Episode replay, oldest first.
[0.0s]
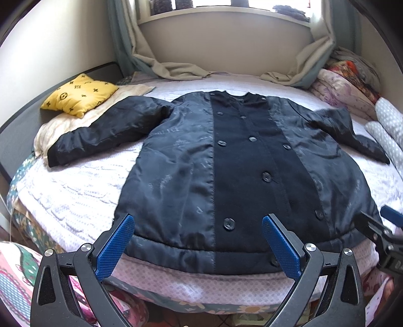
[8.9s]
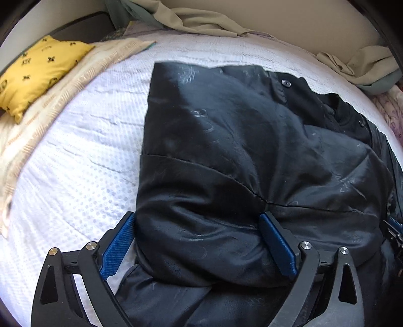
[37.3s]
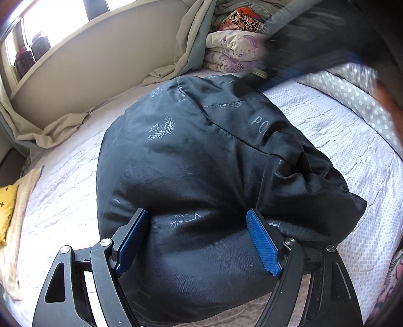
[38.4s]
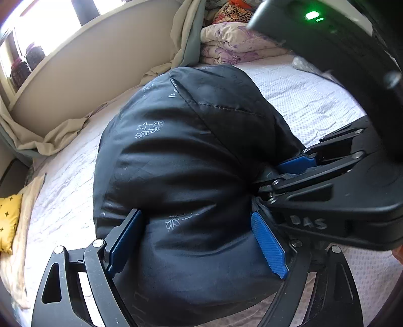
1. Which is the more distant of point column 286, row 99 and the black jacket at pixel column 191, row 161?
Point column 286, row 99
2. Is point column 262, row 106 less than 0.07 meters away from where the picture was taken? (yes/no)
No
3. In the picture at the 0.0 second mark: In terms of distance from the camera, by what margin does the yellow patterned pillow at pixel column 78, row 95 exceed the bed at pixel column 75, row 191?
About 0.230 meters
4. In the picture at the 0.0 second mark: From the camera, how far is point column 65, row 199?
About 0.235 meters
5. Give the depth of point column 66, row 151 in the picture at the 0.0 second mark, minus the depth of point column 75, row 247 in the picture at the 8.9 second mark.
0.218 meters
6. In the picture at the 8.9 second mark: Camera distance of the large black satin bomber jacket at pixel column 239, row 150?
About 0.095 meters
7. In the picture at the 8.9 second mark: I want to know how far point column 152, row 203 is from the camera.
About 0.091 meters
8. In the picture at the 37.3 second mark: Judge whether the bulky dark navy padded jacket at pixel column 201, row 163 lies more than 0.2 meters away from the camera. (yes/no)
No
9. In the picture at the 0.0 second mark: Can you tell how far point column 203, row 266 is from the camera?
About 0.148 meters
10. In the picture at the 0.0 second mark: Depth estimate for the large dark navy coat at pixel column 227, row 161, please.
About 0.255 meters
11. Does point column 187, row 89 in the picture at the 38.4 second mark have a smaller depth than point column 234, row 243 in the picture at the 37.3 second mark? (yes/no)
No
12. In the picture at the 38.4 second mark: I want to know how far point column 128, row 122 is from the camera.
About 0.134 meters
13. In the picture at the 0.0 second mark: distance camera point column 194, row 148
About 0.278 meters
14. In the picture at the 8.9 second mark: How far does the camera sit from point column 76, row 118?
About 0.195 meters
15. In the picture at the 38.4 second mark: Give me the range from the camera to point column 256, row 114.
About 0.127 meters
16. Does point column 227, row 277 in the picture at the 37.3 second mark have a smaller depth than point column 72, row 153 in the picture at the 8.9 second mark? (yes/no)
Yes
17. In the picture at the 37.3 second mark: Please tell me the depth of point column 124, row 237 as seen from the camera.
About 0.071 meters
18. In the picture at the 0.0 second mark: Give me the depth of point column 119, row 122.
About 0.344 meters
